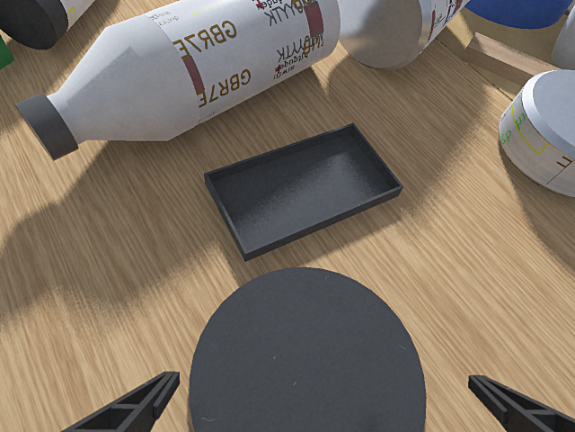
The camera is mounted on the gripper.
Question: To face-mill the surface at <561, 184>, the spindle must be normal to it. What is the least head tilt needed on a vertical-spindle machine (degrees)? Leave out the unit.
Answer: 90

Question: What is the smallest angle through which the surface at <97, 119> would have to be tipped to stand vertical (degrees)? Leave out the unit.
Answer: 20

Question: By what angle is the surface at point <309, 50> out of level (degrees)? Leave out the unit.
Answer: 88

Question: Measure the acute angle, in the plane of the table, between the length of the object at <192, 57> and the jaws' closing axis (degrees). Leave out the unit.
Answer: 43

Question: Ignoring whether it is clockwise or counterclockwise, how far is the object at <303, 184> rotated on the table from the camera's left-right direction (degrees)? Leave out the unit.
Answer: 28

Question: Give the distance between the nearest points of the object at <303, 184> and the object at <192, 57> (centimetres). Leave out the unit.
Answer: 2.7

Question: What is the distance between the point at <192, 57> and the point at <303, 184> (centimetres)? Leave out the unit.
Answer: 8.9

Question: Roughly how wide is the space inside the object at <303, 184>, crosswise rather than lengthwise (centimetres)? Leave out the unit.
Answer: 5.1

